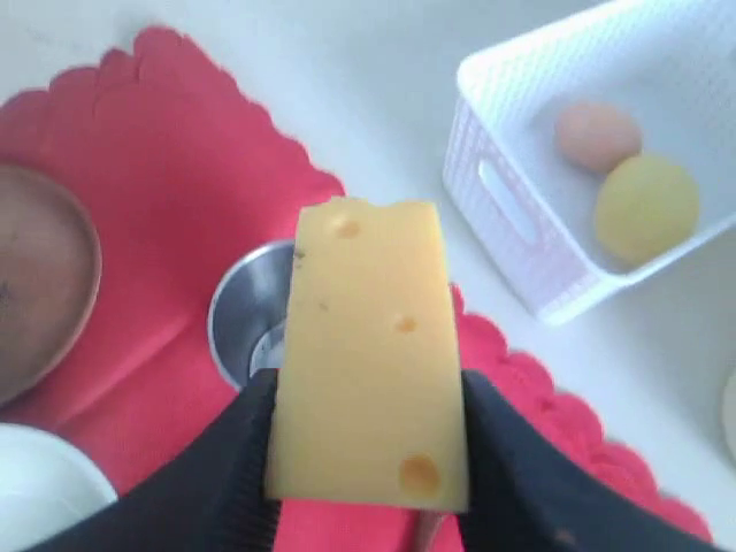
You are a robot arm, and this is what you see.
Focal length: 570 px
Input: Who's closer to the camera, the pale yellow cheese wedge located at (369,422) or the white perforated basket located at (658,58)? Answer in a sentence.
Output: In this photo, of the pale yellow cheese wedge located at (369,422) and the white perforated basket located at (658,58), the one closer to the camera is the pale yellow cheese wedge.
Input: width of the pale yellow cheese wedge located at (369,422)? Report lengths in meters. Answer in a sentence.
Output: For the pale yellow cheese wedge located at (369,422), the width is 0.033 m.
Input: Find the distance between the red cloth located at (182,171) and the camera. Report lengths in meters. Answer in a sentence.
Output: The camera is separated from the red cloth located at (182,171) by 0.373 m.
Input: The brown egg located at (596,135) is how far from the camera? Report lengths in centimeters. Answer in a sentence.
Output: The distance between the lens and the brown egg located at (596,135) is 37.5 cm.
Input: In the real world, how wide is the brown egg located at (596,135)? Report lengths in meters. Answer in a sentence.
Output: The width of the brown egg located at (596,135) is 0.056 m.
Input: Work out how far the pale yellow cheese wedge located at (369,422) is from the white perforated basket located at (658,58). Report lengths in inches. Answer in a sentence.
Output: As the crow flies, the pale yellow cheese wedge located at (369,422) to the white perforated basket located at (658,58) is 16.6 in.
